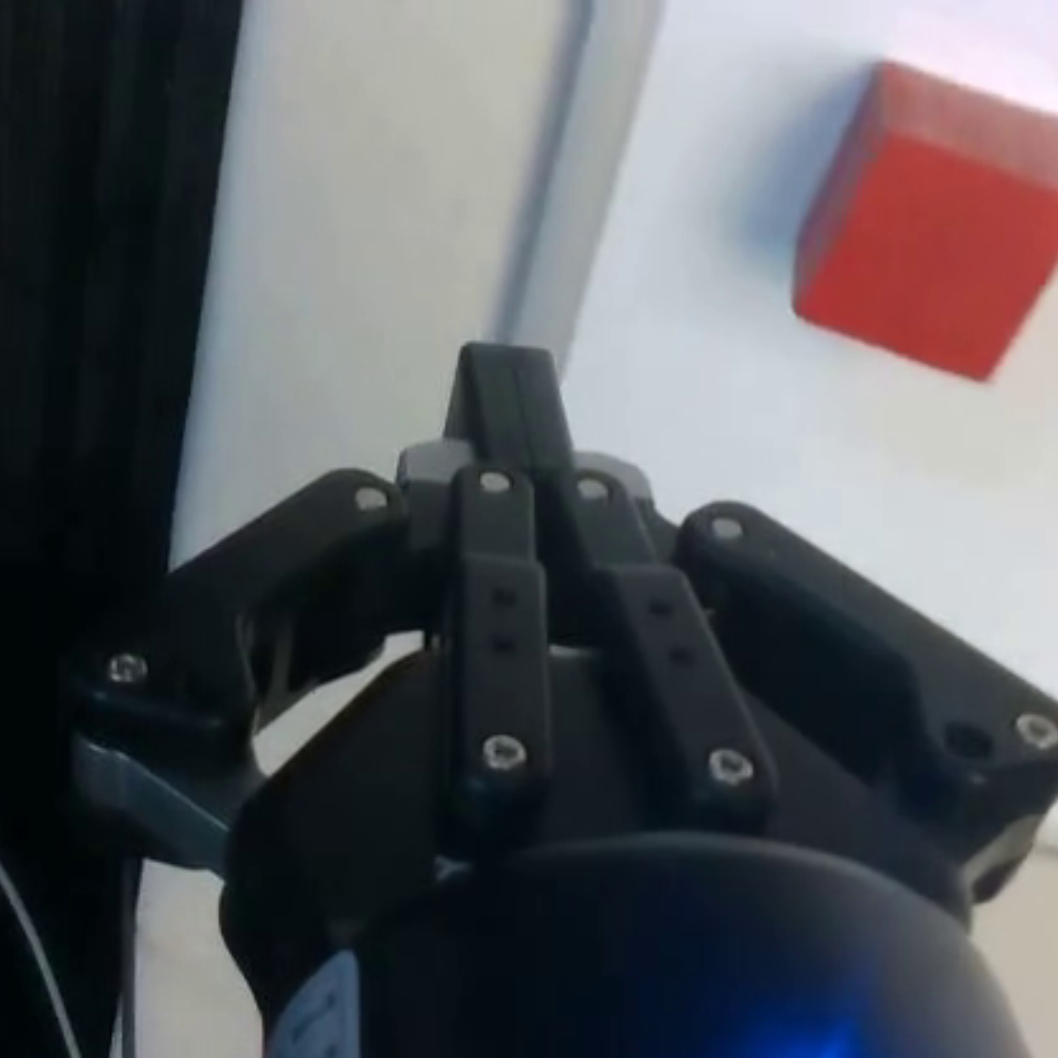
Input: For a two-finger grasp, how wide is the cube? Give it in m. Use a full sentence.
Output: The width across the cube works out to 0.058 m.
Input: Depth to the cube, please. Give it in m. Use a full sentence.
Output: The cube has a depth from the camera of 0.347 m.
